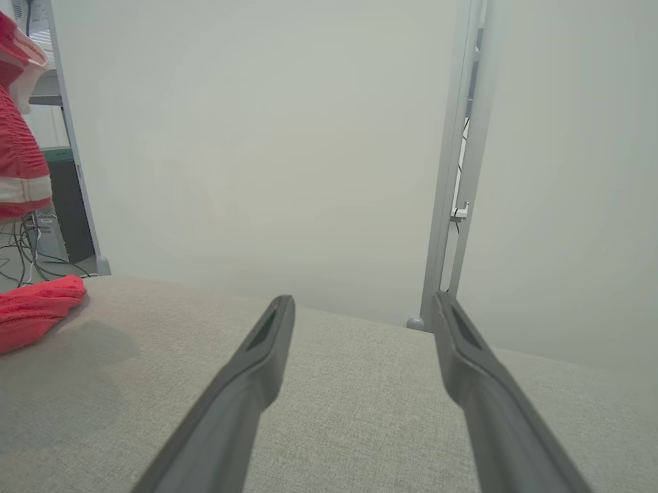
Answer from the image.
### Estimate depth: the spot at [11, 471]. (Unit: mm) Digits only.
232

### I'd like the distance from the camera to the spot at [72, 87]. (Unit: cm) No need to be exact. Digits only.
92

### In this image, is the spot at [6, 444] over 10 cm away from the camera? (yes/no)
Yes.

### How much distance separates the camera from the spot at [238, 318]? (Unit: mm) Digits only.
446

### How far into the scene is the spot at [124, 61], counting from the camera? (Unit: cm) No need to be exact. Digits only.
83

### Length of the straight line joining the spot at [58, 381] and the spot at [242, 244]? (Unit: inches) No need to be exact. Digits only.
21

